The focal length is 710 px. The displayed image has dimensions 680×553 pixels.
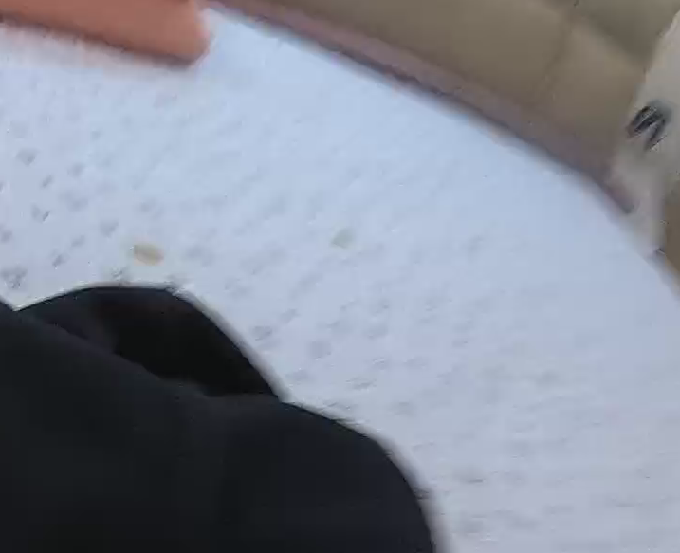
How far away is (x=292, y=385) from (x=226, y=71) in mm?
592

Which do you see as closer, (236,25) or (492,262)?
(492,262)

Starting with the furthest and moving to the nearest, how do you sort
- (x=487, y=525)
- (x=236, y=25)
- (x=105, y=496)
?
(x=236, y=25) > (x=487, y=525) > (x=105, y=496)

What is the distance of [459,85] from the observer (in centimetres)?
150.9

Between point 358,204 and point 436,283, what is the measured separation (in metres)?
0.114

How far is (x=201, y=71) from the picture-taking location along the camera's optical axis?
811mm

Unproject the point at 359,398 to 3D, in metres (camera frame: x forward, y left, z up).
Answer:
(0.398, -0.012, -0.069)

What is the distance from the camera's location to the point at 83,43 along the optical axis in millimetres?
724

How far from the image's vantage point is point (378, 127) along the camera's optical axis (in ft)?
3.182

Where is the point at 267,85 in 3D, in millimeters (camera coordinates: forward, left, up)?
(888, 82, 248)

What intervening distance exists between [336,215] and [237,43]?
0.544 meters

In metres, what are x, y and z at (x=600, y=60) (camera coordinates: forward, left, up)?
(1.597, -0.646, 0.553)

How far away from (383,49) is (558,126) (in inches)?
19.55

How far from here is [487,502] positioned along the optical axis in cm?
38.1

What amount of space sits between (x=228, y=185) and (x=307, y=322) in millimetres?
167

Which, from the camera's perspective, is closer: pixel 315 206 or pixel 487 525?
pixel 487 525

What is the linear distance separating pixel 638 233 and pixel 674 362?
1157 mm

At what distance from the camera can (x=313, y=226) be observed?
22.42 inches

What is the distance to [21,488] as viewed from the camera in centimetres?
17.1

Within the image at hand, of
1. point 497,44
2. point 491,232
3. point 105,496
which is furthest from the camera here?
point 497,44

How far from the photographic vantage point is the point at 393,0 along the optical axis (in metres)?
1.367

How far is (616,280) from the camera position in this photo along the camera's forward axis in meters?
1.022

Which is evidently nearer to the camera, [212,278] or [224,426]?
[224,426]
